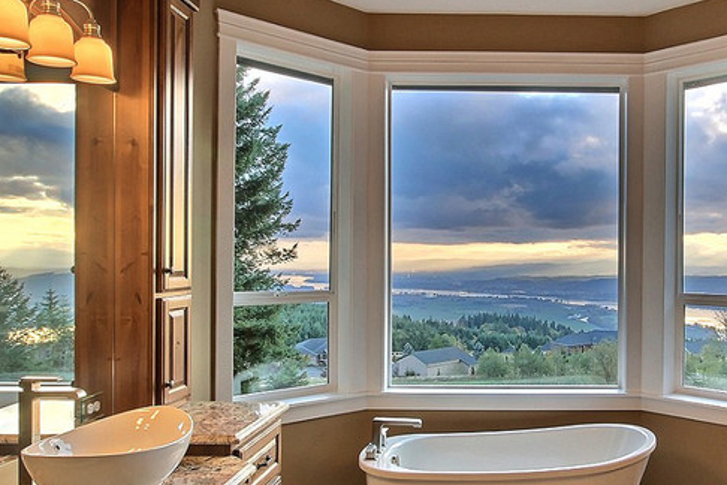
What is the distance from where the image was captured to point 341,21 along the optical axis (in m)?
4.18

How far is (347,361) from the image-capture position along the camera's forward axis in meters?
4.21

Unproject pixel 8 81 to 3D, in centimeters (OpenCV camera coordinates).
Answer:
(-97, -45, 227)

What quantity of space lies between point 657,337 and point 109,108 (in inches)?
116

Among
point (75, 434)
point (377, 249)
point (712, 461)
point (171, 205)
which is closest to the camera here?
point (75, 434)

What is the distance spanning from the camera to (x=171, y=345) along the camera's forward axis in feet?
9.64

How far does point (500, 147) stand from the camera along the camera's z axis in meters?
4.23

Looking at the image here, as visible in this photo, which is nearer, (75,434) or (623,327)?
(75,434)

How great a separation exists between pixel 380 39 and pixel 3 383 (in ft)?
9.20

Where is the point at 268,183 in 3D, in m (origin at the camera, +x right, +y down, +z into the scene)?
(-0.47, -0.31, 4.01)

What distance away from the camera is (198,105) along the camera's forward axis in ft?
11.9

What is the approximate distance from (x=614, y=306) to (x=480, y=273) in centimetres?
82

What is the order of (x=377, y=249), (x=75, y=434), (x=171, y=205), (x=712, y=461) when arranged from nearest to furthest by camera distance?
(x=75, y=434) < (x=171, y=205) < (x=712, y=461) < (x=377, y=249)

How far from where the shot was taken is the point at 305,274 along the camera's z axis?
4.15m

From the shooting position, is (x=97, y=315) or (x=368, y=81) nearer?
(x=97, y=315)

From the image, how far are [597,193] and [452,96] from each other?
3.43 ft

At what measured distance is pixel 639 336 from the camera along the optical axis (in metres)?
3.94

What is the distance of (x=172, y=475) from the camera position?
2.34m

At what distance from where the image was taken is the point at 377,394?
421 cm

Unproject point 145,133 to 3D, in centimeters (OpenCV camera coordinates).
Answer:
(-76, -39, 284)

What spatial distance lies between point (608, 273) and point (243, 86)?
2278 millimetres

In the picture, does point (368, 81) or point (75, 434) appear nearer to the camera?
point (75, 434)

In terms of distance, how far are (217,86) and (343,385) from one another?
69.1 inches
